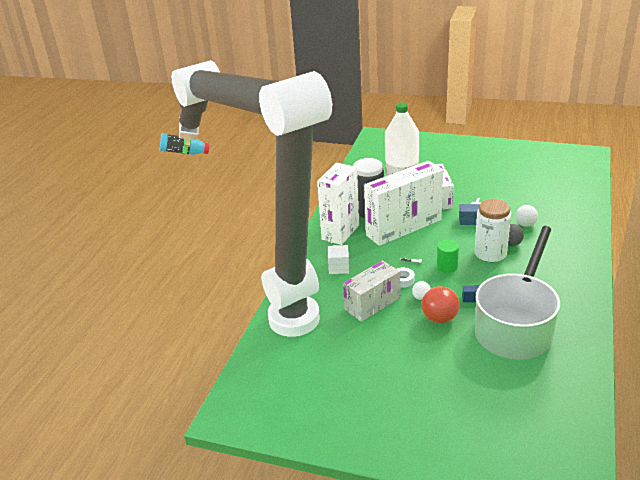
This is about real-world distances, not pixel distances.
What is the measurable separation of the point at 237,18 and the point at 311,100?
369.2 centimetres

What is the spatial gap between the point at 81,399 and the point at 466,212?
1.600 m

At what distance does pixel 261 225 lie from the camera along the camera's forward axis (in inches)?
138.24

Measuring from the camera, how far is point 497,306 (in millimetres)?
1626

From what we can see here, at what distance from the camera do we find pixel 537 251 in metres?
1.621

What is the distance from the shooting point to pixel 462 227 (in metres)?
1.910

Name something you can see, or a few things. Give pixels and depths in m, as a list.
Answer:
- bottle (179, 145): 1.872 m

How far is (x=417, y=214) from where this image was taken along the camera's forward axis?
6.182 feet

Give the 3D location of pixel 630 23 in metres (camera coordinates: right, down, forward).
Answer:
(1.754, -1.223, 4.071)

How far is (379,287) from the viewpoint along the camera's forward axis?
5.304 feet

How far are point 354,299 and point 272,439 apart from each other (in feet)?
1.257

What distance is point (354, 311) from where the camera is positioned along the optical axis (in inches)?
64.28

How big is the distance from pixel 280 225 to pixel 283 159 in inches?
6.66

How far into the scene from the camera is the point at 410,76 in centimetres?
458.9

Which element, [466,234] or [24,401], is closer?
[466,234]

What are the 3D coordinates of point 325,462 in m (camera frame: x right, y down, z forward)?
(0.010, 0.407, 1.318)

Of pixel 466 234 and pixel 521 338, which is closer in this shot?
pixel 521 338

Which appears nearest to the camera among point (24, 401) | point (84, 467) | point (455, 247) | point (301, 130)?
point (301, 130)
